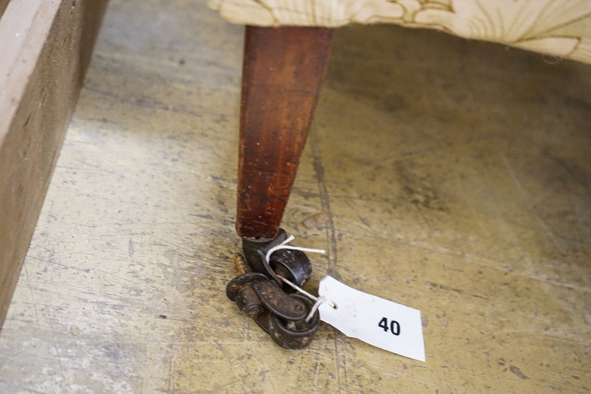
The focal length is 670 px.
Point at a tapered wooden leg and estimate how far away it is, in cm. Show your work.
Location: (275, 118)
Edge pixels: (253, 237), (292, 28)
Size in pixels = √((292 − 253)² + (237 − 28)²) = 213 px
Actual size ≈ 11.3 cm
Distance from the camera = focal length × actual size ÷ size in pixels = 670 × 11.3 ÷ 213 = 35.5 cm
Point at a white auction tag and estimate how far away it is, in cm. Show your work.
Location: (372, 319)
Edge pixels: (318, 292), (424, 345)
Size in pixels = √((424 − 318)² + (345 − 292)²) = 119 px
Actual size ≈ 7.5 cm
Distance from the camera = focal length × actual size ÷ size in pixels = 670 × 7.5 ÷ 119 = 42.2 cm
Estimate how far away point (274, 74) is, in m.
0.341
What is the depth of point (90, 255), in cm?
42.2
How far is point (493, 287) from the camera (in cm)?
47.4
